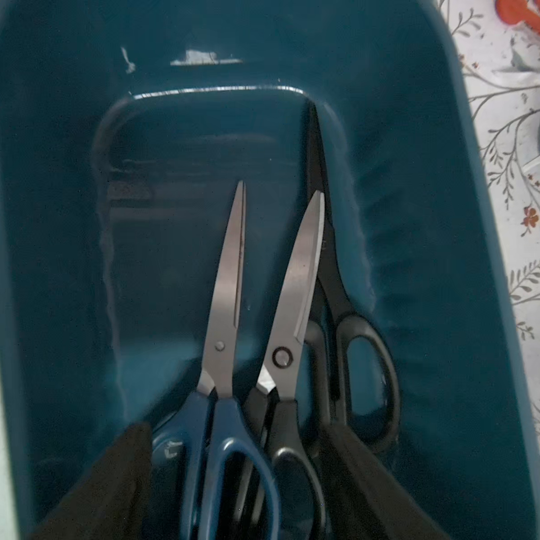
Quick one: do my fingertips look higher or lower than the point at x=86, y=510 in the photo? higher
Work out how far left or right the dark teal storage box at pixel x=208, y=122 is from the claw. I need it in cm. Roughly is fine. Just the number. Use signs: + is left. 2
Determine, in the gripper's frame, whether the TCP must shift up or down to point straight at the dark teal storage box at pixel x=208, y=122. up
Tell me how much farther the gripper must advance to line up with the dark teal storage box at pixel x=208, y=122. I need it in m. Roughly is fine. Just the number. 0.11
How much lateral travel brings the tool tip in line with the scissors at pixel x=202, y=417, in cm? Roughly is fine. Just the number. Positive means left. 2
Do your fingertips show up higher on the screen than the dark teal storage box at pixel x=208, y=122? no
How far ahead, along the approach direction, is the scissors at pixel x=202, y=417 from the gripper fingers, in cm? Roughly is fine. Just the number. 3
